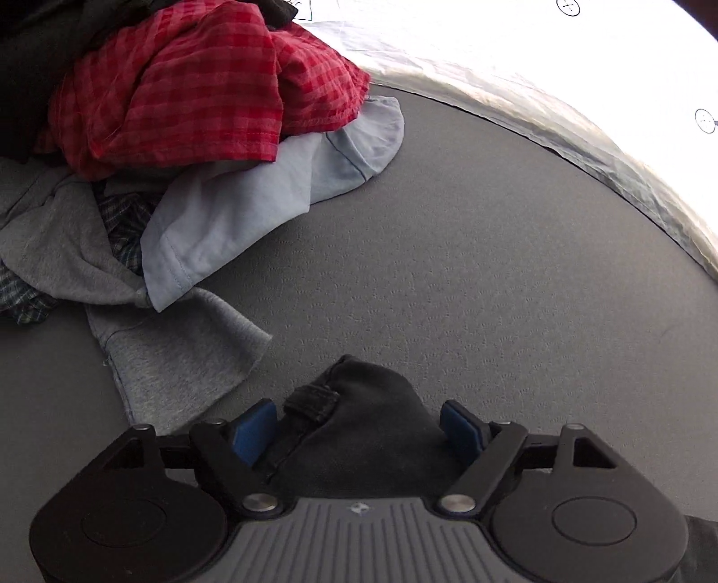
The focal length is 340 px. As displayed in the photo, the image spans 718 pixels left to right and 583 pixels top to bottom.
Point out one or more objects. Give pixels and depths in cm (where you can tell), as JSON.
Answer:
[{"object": "grey table", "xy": [471, 269], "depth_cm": 21.3}, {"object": "pale blue shirt", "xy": [251, 206], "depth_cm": 16.8}, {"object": "red checked shirt", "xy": [189, 85], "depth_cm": 12.4}, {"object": "dark garment", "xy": [359, 431]}]

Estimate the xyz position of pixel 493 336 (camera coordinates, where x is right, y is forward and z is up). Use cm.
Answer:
(7.9, 18.9, -0.4)

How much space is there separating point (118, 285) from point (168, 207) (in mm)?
59

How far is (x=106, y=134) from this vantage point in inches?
5.21

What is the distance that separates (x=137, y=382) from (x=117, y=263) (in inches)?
3.63

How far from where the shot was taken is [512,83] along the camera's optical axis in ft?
1.006

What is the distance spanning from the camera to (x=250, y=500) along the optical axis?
6.2 cm

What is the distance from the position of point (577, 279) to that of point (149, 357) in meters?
0.293

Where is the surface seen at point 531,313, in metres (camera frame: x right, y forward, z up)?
(0.110, 0.197, 0.011)

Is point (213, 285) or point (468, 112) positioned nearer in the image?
point (213, 285)

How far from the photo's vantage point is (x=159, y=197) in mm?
203

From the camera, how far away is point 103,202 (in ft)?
0.626

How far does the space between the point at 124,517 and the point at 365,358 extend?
14.3 centimetres

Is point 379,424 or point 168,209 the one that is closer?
point 379,424

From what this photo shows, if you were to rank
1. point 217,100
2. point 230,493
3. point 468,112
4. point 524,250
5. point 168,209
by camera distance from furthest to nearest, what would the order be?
point 468,112 > point 524,250 > point 168,209 > point 217,100 > point 230,493

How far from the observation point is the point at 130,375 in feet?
0.518

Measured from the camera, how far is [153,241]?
0.173 meters

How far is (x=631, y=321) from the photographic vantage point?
7.72 inches
